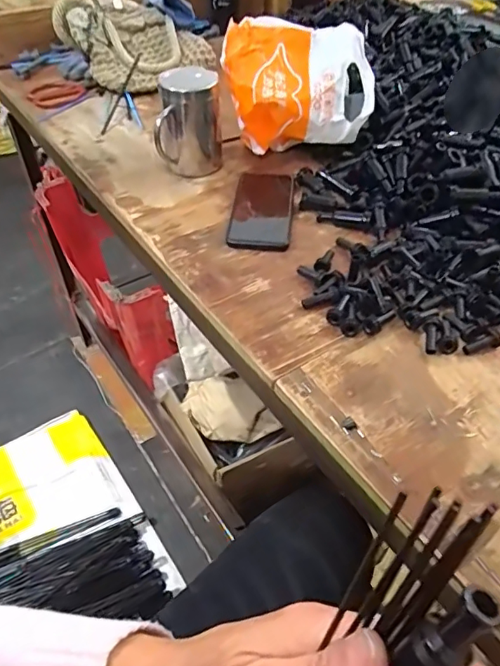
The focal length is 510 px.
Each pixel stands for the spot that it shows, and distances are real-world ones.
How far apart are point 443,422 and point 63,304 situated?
1307 millimetres

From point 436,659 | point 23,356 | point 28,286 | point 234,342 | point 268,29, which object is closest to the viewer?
point 436,659

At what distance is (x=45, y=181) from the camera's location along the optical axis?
41.03 inches

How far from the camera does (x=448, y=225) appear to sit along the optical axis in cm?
58.4

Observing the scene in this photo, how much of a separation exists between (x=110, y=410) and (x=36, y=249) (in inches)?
26.33

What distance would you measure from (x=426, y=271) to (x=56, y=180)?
0.810m

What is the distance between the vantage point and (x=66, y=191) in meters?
1.094

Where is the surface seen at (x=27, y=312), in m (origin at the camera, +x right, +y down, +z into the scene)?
(-0.670, -0.062, 1.530)

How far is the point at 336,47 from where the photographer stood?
656mm

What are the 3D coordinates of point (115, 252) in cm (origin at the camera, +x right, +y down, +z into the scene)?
(-34.6, -20.7, 131.0)

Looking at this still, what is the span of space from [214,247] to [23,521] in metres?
0.813

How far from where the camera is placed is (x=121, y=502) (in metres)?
1.122

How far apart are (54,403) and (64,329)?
0.230 m

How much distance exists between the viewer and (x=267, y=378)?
46.6cm

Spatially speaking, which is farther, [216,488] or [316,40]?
[216,488]

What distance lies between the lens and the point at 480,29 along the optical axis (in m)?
0.898

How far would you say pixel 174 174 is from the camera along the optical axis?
692mm

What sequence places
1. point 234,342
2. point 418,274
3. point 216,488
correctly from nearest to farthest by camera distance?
point 234,342 → point 418,274 → point 216,488

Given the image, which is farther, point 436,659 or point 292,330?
point 292,330

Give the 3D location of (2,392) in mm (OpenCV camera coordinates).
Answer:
(-649, 155, 1329)

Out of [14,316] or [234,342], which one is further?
[14,316]

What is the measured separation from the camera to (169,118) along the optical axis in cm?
64.4

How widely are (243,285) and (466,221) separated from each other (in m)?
0.269
